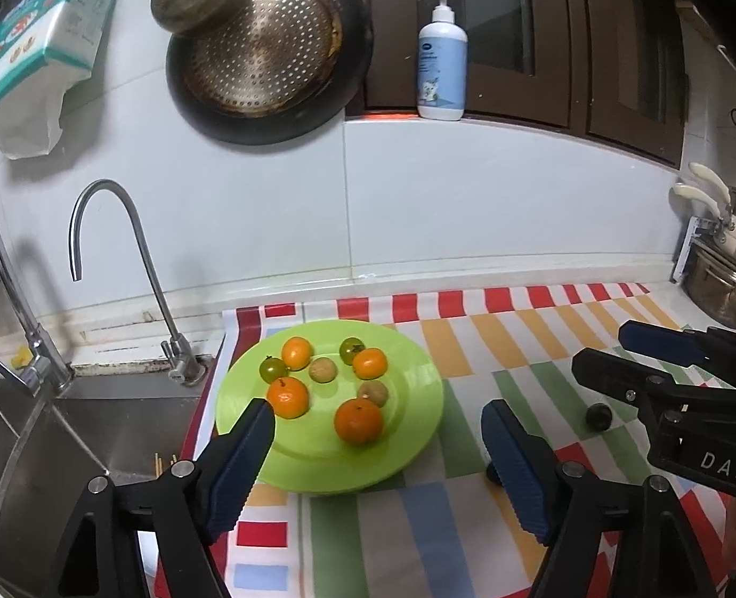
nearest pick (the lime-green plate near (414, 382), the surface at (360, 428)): The surface at (360, 428).
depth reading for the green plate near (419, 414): 10.8 inches.
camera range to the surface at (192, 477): 2.6 inches.
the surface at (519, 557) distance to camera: 6.3 inches.
